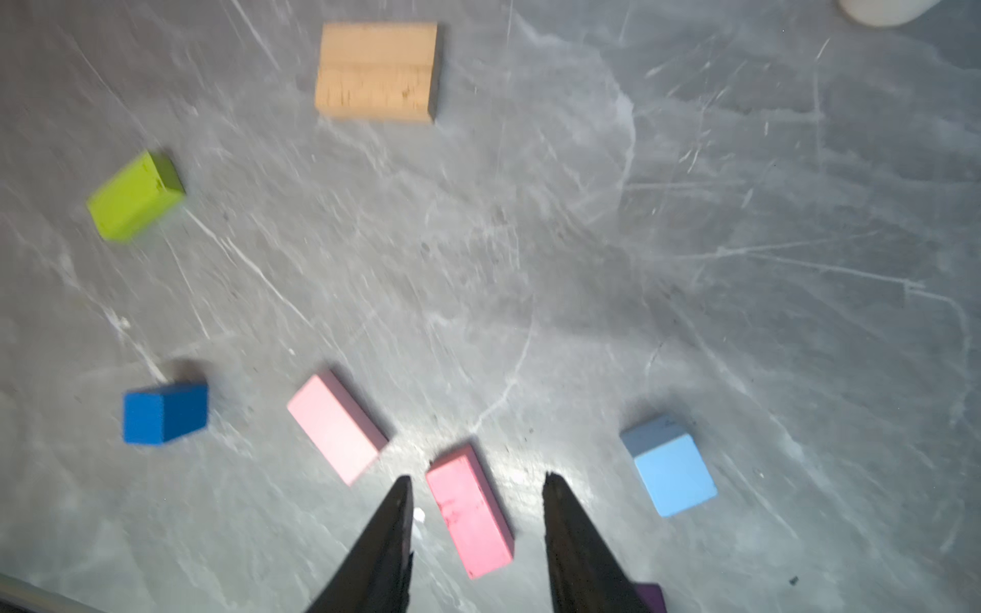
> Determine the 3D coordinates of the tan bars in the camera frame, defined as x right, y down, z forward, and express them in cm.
(-6.2, -12.8, 21.0)
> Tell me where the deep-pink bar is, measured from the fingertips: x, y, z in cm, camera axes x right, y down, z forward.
(-0.5, 6.5, 10.4)
